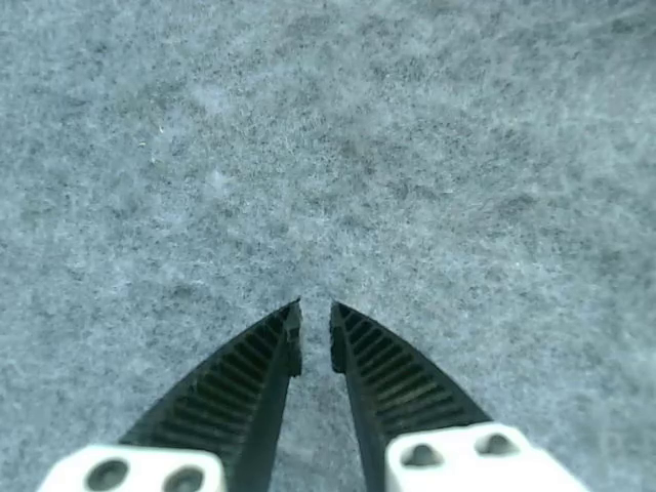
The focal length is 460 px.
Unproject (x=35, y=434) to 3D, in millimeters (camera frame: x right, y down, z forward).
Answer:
(-89, 57, 140)

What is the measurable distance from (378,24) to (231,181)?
0.209ft

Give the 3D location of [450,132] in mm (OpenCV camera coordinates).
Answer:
(35, -33, 134)

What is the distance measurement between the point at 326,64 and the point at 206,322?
84 millimetres

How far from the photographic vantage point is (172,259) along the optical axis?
13.9 centimetres

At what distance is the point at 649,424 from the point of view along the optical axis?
12.2cm

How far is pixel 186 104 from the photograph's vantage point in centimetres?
14.3

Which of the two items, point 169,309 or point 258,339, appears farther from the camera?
point 169,309

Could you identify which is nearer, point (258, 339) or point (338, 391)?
point (258, 339)

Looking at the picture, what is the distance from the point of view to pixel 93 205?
143 millimetres

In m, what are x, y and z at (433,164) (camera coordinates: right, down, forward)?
(0.030, -0.024, 0.134)

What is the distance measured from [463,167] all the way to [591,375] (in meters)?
0.066

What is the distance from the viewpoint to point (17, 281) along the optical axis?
145 millimetres

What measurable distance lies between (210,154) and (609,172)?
11.4 centimetres

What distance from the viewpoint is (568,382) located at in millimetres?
125

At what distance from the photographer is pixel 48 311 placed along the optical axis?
0.142m

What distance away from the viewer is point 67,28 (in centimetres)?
14.9

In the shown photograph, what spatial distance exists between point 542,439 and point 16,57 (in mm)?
197

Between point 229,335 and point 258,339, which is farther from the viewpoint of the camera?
point 229,335

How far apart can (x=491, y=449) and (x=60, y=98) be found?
155mm

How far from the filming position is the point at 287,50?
0.456ft
